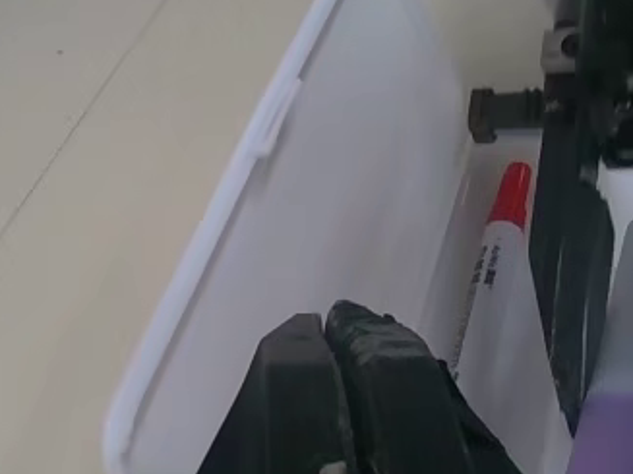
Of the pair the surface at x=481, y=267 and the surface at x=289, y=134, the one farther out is the surface at x=481, y=267.
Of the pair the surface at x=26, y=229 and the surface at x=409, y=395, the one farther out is the surface at x=26, y=229.
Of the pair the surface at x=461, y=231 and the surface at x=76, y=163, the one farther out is the surface at x=76, y=163.
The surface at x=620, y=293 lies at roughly 0.170m from the camera.
